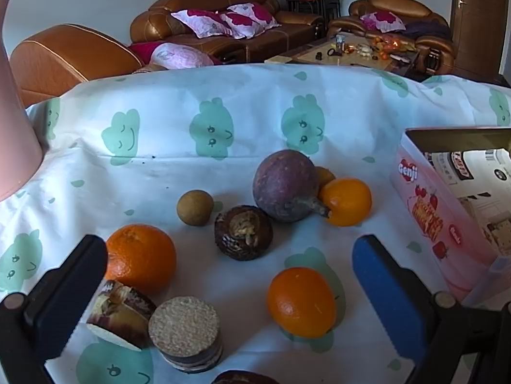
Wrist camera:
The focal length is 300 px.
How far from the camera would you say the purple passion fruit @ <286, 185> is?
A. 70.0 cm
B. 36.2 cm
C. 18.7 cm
C. 18.7 cm
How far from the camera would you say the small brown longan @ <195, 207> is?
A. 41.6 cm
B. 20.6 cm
B. 20.6 cm
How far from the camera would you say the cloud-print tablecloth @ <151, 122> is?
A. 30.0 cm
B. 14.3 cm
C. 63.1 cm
A. 30.0 cm
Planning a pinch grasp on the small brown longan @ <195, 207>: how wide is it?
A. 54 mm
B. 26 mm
B. 26 mm
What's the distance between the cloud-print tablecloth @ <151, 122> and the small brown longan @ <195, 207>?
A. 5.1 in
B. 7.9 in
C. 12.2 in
A. 5.1 in
